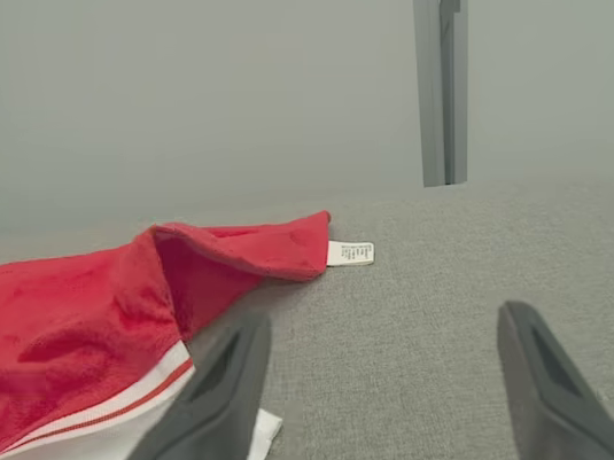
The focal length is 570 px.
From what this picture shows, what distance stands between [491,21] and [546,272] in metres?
0.485

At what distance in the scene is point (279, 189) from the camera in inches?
31.93

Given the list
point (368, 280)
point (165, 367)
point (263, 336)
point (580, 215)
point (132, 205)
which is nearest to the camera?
point (263, 336)

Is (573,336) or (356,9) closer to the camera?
(573,336)

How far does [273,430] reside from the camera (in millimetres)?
242

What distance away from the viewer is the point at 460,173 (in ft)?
2.637

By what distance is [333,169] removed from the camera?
80.3cm

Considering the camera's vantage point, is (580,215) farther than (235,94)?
No

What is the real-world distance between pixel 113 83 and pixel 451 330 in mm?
611

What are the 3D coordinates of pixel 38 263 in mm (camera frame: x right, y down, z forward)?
(-188, 25, 424)

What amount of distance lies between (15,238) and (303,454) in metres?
0.374

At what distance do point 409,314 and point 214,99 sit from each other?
532mm

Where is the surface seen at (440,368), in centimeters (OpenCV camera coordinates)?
(6.5, 6.8, 26.9)

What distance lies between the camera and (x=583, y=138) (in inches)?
30.59

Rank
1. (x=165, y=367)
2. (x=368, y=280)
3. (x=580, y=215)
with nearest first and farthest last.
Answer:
(x=165, y=367) → (x=368, y=280) → (x=580, y=215)

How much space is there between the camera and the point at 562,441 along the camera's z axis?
71 millimetres

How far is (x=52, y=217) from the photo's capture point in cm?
83.9

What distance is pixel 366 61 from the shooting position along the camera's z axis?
2.429 feet

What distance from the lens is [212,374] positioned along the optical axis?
92 millimetres

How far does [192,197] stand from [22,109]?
0.232 meters

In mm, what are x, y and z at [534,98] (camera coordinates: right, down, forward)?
(308, -180, 755)

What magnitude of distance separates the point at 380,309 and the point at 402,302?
1.4 centimetres
